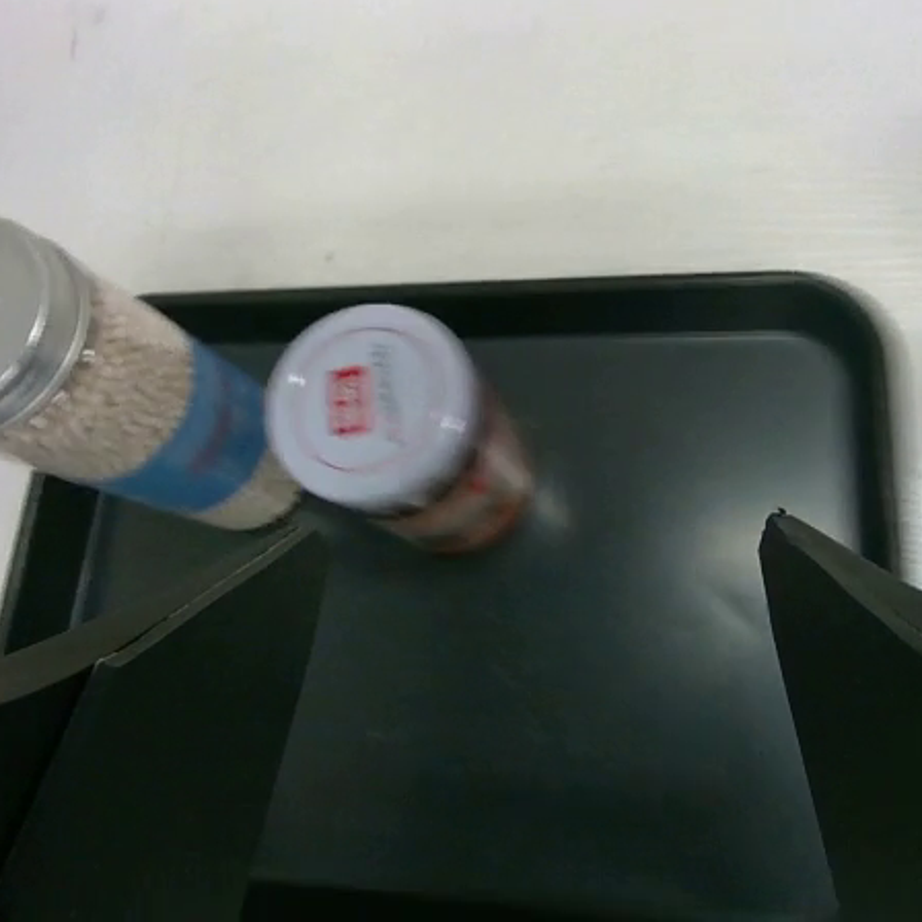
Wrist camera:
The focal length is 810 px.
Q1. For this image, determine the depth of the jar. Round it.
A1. roughly 23 centimetres

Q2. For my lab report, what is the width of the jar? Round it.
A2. roughly 6 centimetres

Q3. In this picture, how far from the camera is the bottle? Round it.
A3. roughly 21 centimetres

